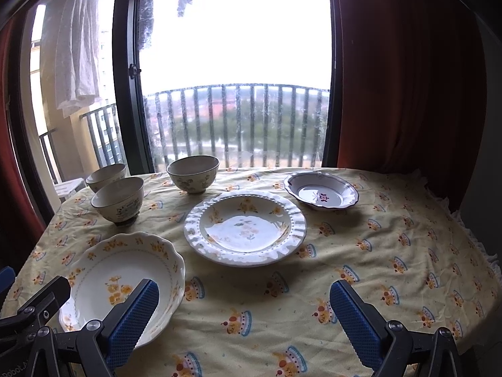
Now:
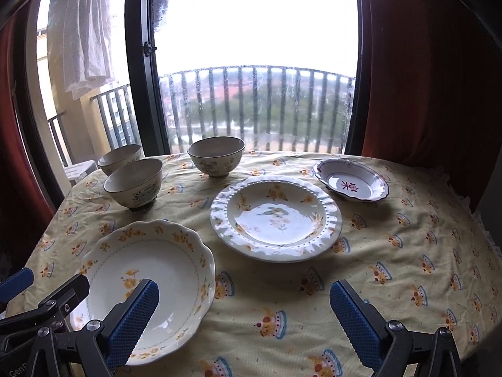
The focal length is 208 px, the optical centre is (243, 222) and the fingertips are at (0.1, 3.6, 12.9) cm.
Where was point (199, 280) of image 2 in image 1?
[172, 284]
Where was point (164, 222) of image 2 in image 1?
[144, 234]
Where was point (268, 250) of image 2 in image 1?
[234, 256]
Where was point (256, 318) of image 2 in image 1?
[223, 317]
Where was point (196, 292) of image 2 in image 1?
[169, 294]
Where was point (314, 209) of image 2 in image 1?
[280, 218]
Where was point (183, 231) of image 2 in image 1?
[160, 241]
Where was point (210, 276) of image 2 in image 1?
[181, 279]
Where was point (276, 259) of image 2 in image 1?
[240, 264]
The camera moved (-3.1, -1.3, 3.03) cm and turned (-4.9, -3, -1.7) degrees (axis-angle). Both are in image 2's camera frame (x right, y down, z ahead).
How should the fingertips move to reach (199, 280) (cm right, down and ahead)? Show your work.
Same point in image 1: (172, 284)
Lens distortion: too large to triangulate
Depth ≈ 24.5 cm
Right of the camera ≈ -5.6 cm
Down from the camera ≈ 7.2 cm
Offset = (right, down, depth) - fingertips = (-5.6, 7.2, 24.5) - (0.1, 3.6, 12.9) = (-5.7, 3.6, 11.6) cm
Would the fingertips close on that exact spot? no
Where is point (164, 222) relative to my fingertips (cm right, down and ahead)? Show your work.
Same point in image 1: (144, 234)
Lens distortion: too large to triangulate
Depth ≈ 29.8 cm
Right of the camera ≈ -12.0 cm
Down from the camera ≈ 0.0 cm
Offset = (right, down, depth) - fingertips = (-12.0, 0.0, 29.8) - (0.1, 3.6, 12.9) = (-12.1, -3.6, 16.9) cm
Would the fingertips close on that exact spot? no
